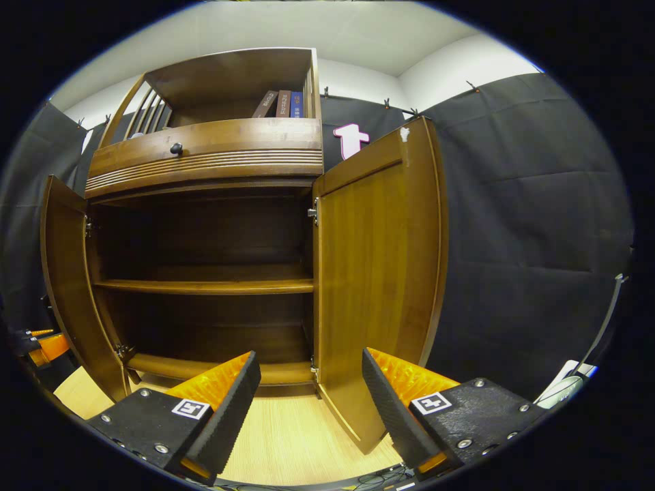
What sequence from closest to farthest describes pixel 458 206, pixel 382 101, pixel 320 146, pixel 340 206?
pixel 340 206 → pixel 320 146 → pixel 458 206 → pixel 382 101

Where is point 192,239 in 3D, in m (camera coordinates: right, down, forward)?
(-0.496, -0.030, 0.696)

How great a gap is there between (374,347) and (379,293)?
74 millimetres

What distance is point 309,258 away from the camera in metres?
0.58

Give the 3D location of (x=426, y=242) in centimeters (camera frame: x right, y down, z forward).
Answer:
(7.5, -0.3, 15.3)

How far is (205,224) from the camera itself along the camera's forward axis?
2.327ft

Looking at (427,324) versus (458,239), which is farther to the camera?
(458,239)

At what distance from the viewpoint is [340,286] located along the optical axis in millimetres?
323

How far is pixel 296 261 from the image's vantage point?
83.2 cm

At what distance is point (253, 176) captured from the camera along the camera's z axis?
0.38 m

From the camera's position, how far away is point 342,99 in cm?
109.2

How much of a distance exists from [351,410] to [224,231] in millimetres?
736

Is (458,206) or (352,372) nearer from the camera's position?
(352,372)

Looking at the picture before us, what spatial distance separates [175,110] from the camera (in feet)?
2.16

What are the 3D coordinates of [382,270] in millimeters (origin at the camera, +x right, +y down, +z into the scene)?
(56, 28, 214)

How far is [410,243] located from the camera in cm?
17.1

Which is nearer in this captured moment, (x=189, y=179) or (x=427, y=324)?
(x=427, y=324)

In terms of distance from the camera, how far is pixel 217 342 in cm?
61.5

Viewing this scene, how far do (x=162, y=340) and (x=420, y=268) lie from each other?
83.6cm

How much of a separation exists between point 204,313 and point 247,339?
8.89 inches

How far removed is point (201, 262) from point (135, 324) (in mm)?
372

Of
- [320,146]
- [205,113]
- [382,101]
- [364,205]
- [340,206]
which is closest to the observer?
[364,205]

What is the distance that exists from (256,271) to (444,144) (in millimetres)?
1196
